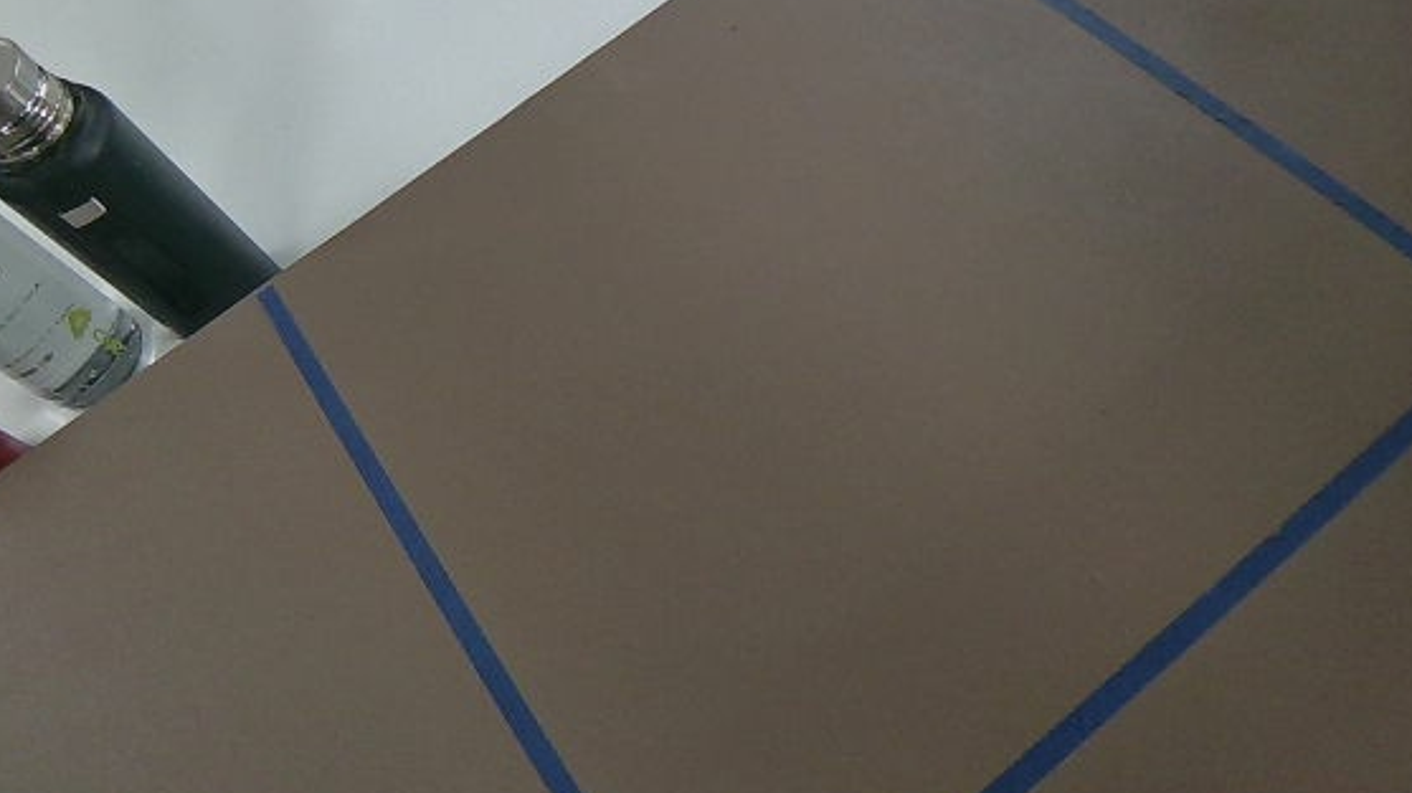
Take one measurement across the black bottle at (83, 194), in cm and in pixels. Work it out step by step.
Real span ≈ 6.7 cm
Edges: (46, 234), (142, 134)
Span in the image = sqrt((142 - 46)^2 + (234 - 134)^2) = 139 px
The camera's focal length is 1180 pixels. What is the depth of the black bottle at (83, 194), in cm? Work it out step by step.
Distance from the camera = focal length * real span / span in the image = 1180 * 6.7 / 139 = 56.9 cm
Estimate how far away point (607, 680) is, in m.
0.465
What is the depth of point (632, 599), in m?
0.479
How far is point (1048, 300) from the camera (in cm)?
50.7
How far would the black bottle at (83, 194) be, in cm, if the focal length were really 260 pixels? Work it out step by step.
Distance from the camera = focal length * real span / span in the image = 260 * 6.7 / 139 = 12.5 cm
